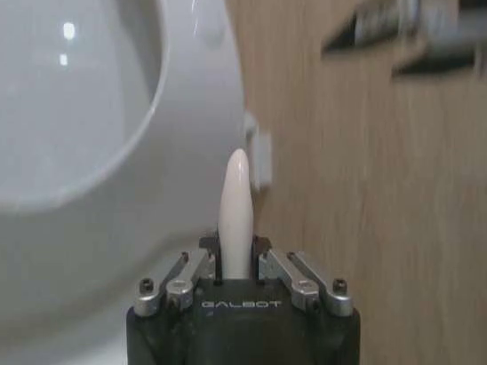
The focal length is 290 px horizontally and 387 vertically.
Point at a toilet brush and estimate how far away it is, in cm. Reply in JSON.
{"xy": [235, 214], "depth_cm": 17.3}
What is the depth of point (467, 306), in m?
0.38
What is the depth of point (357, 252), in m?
0.50
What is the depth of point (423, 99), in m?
0.42
